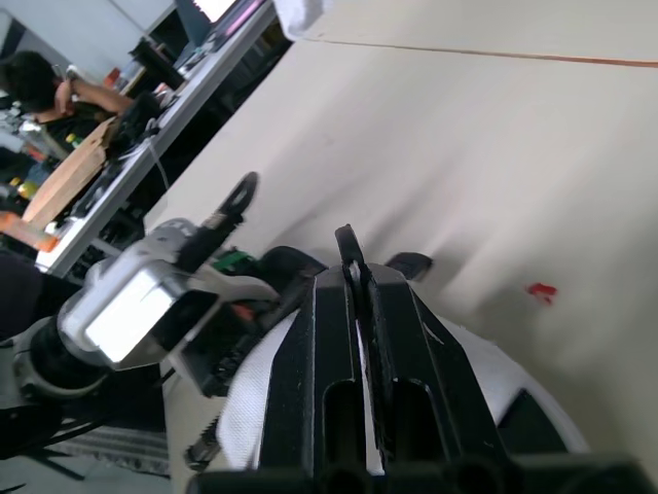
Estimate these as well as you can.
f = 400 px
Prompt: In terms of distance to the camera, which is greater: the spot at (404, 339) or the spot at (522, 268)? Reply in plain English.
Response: Between the spot at (522, 268) and the spot at (404, 339), the one that lies farther from the camera is the spot at (522, 268).

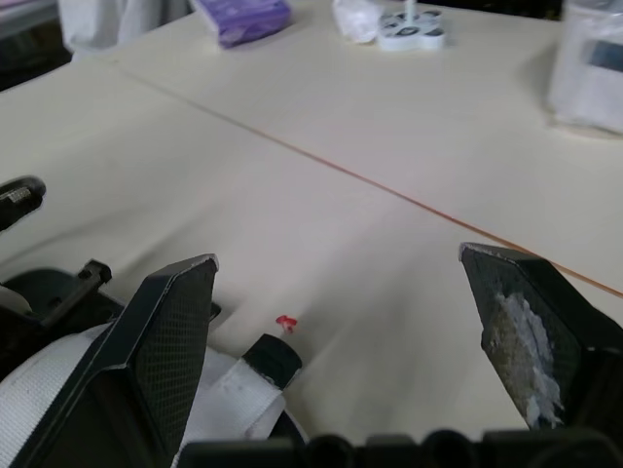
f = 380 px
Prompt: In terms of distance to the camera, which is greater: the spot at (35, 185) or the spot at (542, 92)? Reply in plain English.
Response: Between the spot at (542, 92) and the spot at (35, 185), the one that lies farther from the camera is the spot at (542, 92).

